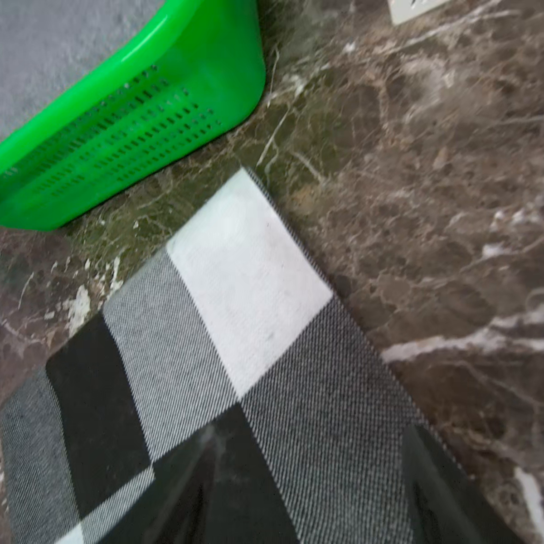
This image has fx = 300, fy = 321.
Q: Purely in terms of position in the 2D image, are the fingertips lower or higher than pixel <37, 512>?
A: higher
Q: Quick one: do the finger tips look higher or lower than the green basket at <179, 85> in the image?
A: lower
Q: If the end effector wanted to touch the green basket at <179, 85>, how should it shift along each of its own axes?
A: left 8.0 centimeters; up 10.0 centimeters; forward 15.4 centimeters
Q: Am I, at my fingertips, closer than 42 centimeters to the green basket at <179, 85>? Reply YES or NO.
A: YES
